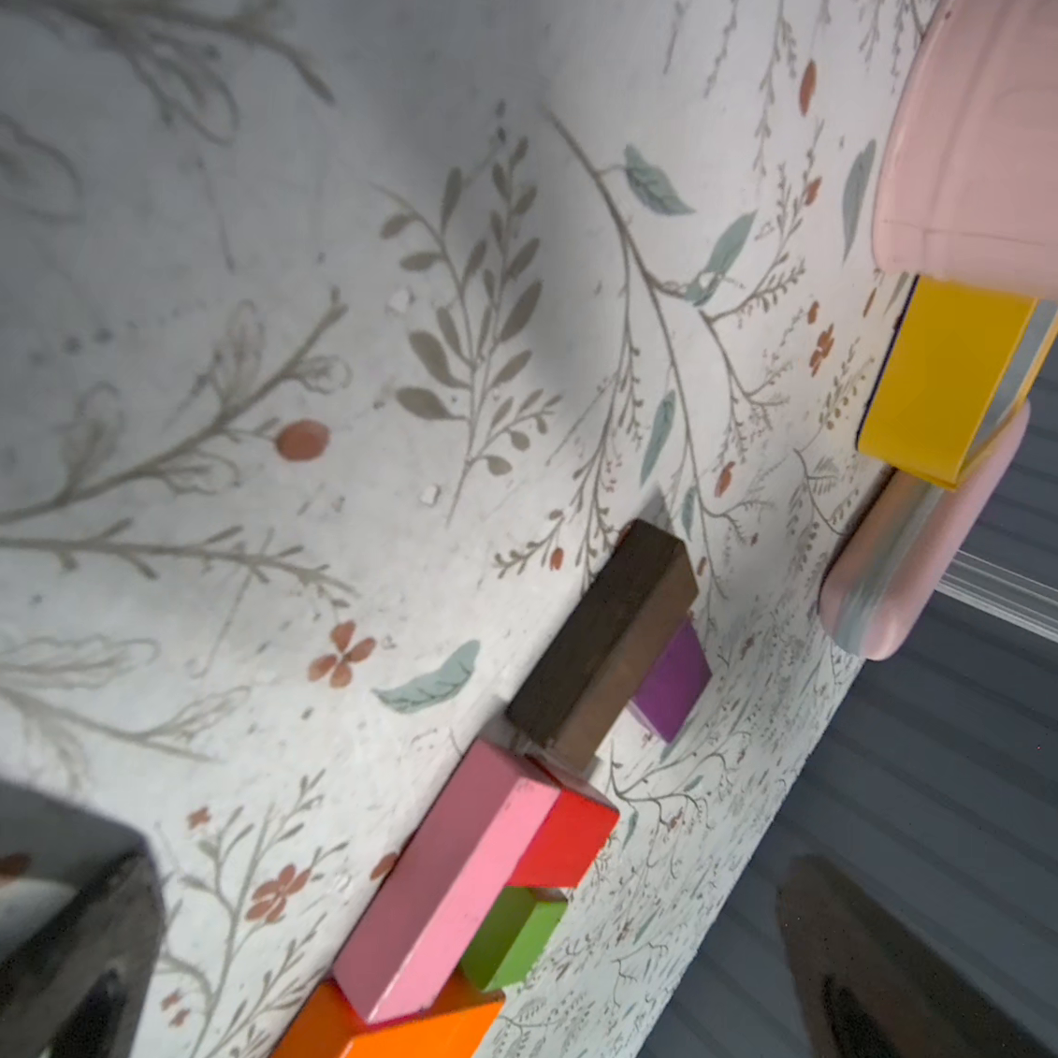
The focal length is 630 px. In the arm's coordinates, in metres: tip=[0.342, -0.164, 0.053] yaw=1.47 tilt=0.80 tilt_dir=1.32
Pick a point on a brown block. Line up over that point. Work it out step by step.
Brown block: at (579, 688)
Where the gripper would land: (335, 743)
Gap right in the image ≈ 0.058 m
Gap up in the image ≈ -0.019 m (measured parallel to the ground, though from here the point appears above the landing spot)
Image right, in the arm's axes = (cos(yaw), sin(yaw)) = (cos(1.47), sin(1.47)) = (0.101, 0.995)
Image up, in the arm's axes = (-sin(yaw), cos(yaw)) = (-0.995, 0.101)
Move = gap right * image right + gap up * image up = 0.058 * (0.101, 0.995) + (-0.019) * (-0.995, 0.101) = (0.025, 0.056) m
Target = tip + move = (0.342, -0.164) + (0.025, 0.056) = (0.367, -0.108) m
Length of the move = sqrt(0.025^2 + 0.056^2) = 0.061 m
Lined up already (within 0.02 m)? 0.061 >= 0.02, so no
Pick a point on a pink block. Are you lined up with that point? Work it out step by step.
Pink block: at (435, 898)
Where the gripper would land: (335, 743)
Gap right in the image ≈ 0.011 m
Gap up in the image ≈ -0.048 m
Image right, in the arm's axes = (cos(yaw), sin(yaw)) = (cos(1.47), sin(1.47)) = (0.101, 0.995)
Image up, in the arm's axes = (-sin(yaw), cos(yaw)) = (-0.995, 0.101)
Move = gap right * image right + gap up * image up = 0.011 * (0.101, 0.995) + (-0.048) * (-0.995, 0.101) = (0.049, 0.006) m
Target = tip + move = (0.342, -0.164) + (0.049, 0.006) = (0.391, -0.158) m
Length of the move = sqrt(0.049^2 + 0.006^2) = 0.049 m
Lined up (within 0.02 m)? 0.049 >= 0.02, so no
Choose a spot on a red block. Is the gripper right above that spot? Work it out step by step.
Red block: at (566, 844)
Where the gripper would land: (335, 743)
Gap right in the image ≈ 0.058 m
Gap up in the image ≈ -0.080 m
Image right, in the arm's axes = (cos(yaw), sin(yaw)) = (cos(1.47), sin(1.47)) = (0.101, 0.995)
Image up, in the arm's axes = (-sin(yaw), cos(yaw)) = (-0.995, 0.101)
Move = gap right * image right + gap up * image up = 0.058 * (0.101, 0.995) + (-0.080) * (-0.995, 0.101) = (0.085, 0.050) m
Target = tip + move = (0.342, -0.164) + (0.085, 0.050) = (0.427, -0.114) m
Length of the move = sqrt(0.085^2 + 0.050^2) = 0.099 m
Lined up (within 0.02 m)? 0.099 >= 0.02, so no
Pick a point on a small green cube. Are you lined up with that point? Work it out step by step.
Small green cube: at (510, 941)
Where the gripper would land: (335, 743)
Gap right in the image ≈ 0.036 m
Gap up in the image ≈ -0.101 m
Image right, in the arm's axes = (cos(yaw), sin(yaw)) = (cos(1.47), sin(1.47)) = (0.101, 0.995)
Image up, in the arm's axes = (-sin(yaw), cos(yaw)) = (-0.995, 0.101)
Move = gap right * image right + gap up * image up = 0.036 * (0.101, 0.995) + (-0.101) * (-0.995, 0.101) = (0.104, 0.026) m
Target = tip + move = (0.342, -0.164) + (0.104, 0.026) = (0.446, -0.138) m
Length of the move = sqrt(0.104^2 + 0.026^2) = 0.107 m
Lined up (within 0.02 m)? 0.107 >= 0.02, so no
